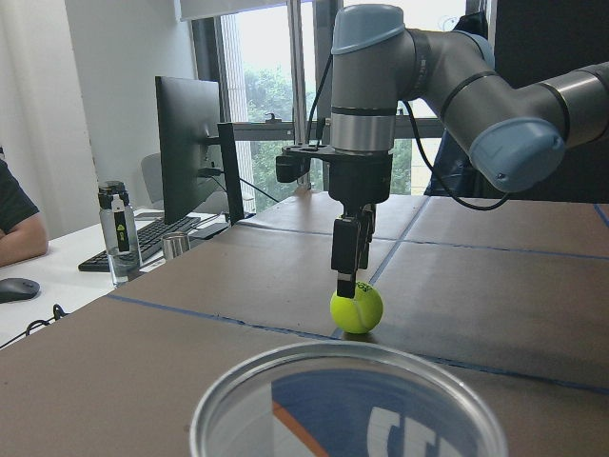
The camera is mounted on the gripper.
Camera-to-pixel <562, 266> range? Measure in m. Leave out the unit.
0.742
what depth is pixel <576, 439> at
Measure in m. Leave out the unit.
0.383
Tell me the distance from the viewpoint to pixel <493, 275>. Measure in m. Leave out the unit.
0.724
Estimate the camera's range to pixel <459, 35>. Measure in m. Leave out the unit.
0.473
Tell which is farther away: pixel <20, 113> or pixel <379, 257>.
pixel <20, 113>
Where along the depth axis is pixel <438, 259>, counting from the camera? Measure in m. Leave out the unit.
0.805
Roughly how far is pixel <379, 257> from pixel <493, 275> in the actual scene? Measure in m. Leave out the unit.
0.199
